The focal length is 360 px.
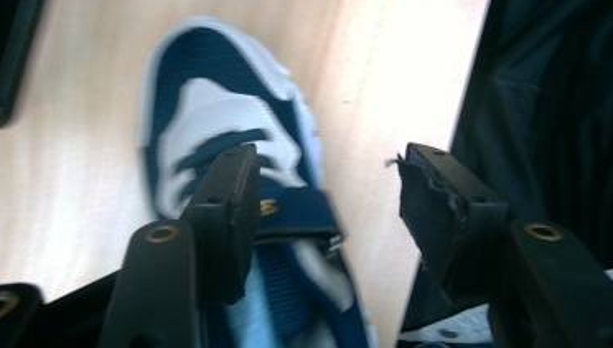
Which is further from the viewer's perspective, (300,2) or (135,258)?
(300,2)

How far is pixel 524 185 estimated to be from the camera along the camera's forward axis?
0.27m

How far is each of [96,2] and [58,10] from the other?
0.02m

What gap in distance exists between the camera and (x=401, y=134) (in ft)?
0.69

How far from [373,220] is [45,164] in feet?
0.65

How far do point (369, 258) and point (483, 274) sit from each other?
0.13 m

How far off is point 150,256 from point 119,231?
16.7 centimetres

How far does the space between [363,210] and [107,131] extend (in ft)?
0.52

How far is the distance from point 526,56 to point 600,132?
78 mm

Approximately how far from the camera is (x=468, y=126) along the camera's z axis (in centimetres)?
28.6

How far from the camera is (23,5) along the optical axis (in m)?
0.21

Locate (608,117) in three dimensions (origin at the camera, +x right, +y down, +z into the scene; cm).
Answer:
(21.7, -4.0, 25.5)

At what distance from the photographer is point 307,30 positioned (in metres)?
0.21

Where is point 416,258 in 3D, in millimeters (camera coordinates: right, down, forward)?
(64, 49, 208)

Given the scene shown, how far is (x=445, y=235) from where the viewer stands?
0.272 feet

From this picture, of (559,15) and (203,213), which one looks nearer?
(203,213)

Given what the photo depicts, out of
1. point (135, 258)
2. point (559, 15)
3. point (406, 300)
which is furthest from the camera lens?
point (559, 15)

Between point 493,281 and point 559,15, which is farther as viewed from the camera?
point 559,15

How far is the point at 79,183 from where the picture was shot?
21.2 centimetres

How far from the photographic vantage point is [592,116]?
0.26m

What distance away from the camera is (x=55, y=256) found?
8.27 inches

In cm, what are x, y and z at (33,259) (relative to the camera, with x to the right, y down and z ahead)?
(-16.2, 5.1, 21.0)

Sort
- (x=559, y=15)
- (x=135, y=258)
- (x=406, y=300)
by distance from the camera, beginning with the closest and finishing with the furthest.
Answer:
(x=135, y=258) < (x=406, y=300) < (x=559, y=15)
